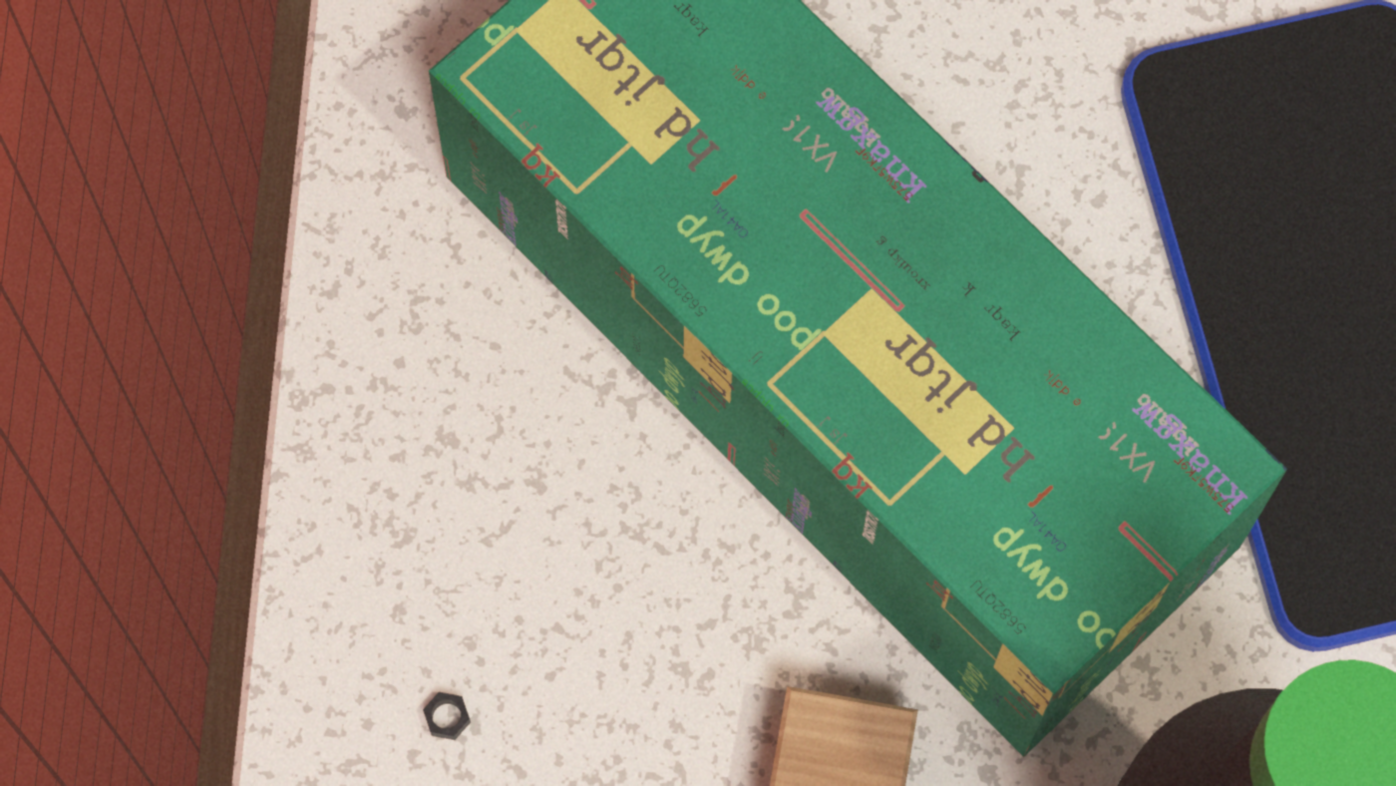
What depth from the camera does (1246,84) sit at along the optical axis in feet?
2.964

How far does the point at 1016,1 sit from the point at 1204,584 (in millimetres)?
152

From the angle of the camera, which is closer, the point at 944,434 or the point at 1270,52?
the point at 944,434

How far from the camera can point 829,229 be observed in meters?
0.825

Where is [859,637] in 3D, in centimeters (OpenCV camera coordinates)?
(3.7, 5.7, 87.2)

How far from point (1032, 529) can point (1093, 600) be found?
2.0cm

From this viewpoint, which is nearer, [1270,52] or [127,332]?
[1270,52]

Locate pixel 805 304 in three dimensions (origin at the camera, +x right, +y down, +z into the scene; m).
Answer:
(0.023, -0.019, 0.820)

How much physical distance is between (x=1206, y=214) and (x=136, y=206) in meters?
0.680

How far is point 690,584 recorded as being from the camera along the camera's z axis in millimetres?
876

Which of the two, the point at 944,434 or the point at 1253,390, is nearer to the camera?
the point at 944,434

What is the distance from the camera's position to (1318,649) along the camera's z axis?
2.849 ft

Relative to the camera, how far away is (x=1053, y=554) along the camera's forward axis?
31.68 inches

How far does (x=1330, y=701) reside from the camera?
24.93 inches

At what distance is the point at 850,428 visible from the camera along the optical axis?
81.2 centimetres

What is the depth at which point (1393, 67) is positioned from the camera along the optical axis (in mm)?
905

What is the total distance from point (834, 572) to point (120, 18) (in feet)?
2.041

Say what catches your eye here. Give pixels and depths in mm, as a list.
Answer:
- box [859, 330]: 819 mm
